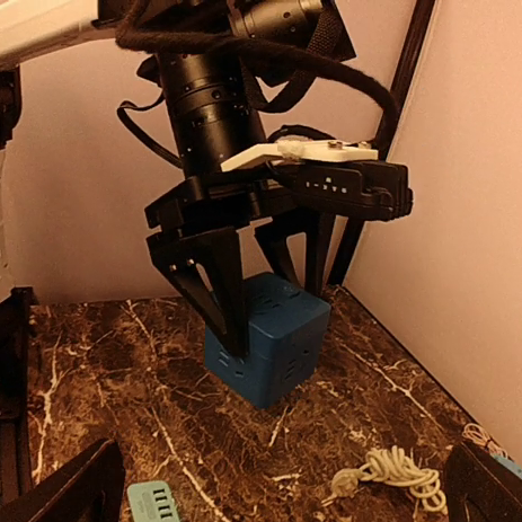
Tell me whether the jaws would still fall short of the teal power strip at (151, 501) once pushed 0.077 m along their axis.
Yes.
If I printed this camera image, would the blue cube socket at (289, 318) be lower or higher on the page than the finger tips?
Higher.
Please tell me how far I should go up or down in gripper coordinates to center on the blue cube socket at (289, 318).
Down 0.033 m.
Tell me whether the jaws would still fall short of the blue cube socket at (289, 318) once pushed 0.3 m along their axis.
No.
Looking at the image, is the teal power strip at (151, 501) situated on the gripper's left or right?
left
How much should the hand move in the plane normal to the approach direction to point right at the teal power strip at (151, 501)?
Left 0.146 m, then down 0.292 m.
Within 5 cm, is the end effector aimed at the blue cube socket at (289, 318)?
Yes.
